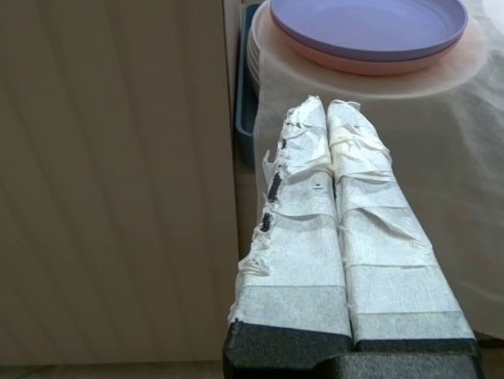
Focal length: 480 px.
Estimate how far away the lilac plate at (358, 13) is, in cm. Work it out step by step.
True span ≈ 19.2 cm
Endpoints: (271, 7), (466, 22)
Span in the image = √((466 - 271)² + (22 - 7)²) = 196 px
Distance from the camera = focal length × true span / span in the image = 480 × 19.2 / 196 = 47.0 cm
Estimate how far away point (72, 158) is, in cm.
38.5
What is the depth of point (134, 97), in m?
0.348
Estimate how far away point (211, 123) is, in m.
0.367
